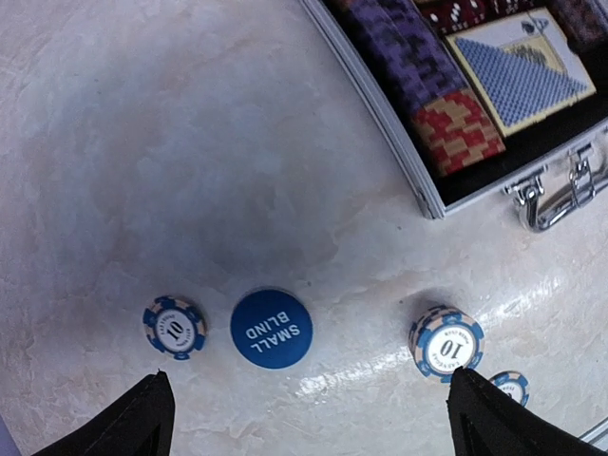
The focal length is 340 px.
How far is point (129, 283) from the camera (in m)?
0.203
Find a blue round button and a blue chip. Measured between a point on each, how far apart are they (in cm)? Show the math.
Blue round button: pixel (271, 323), depth ≈ 18.8 cm
Blue chip: pixel (174, 323), depth ≈ 19.2 cm
Gap in the image plane ≈ 6.2 cm
Depth gap = 19.2 − 18.8 = 0.4 cm
Distance = √(gap in the image plane² + depth gap²) = √(6.2² + 0.4²) = 6.2 cm
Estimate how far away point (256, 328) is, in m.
0.189
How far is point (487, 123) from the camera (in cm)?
13.8
